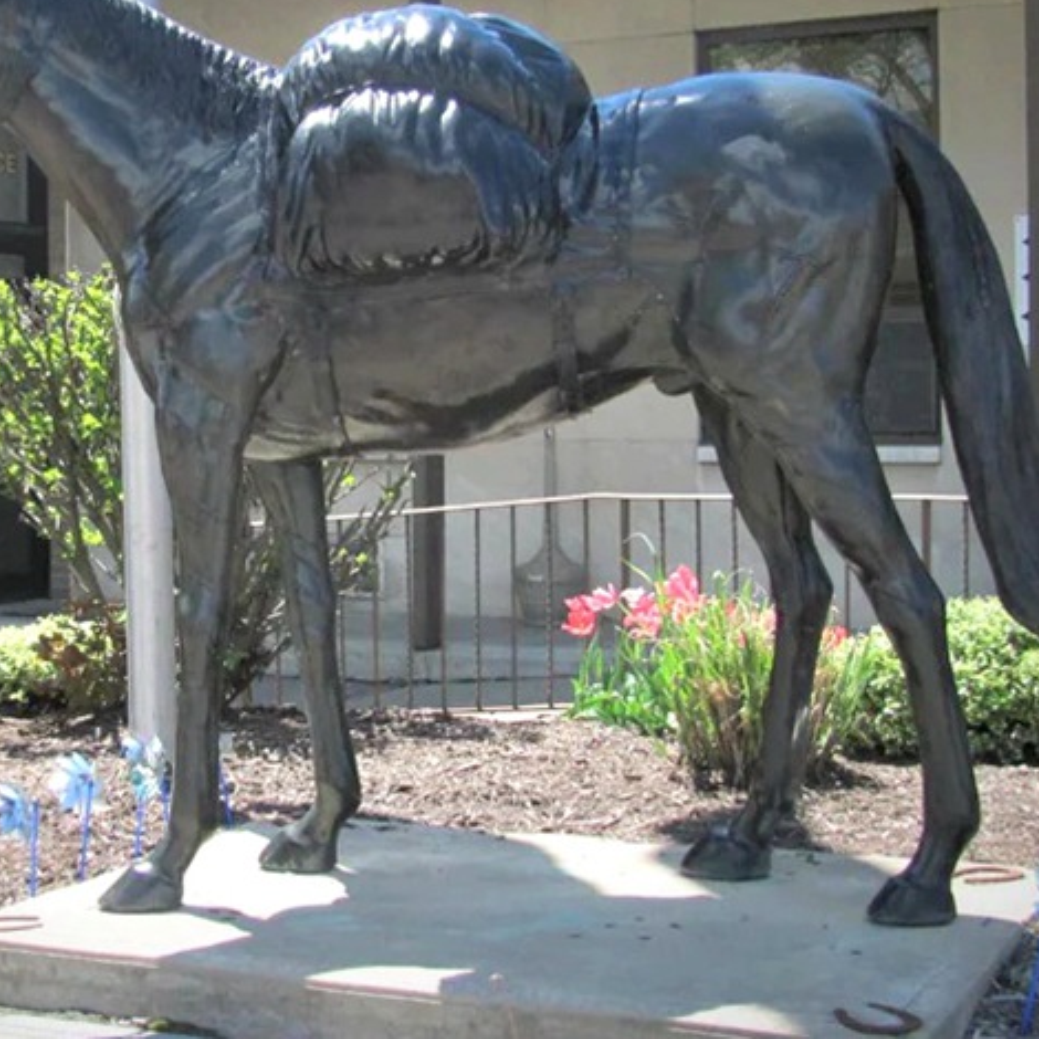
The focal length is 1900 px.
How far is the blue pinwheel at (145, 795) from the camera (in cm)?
569.1
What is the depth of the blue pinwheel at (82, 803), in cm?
528.9
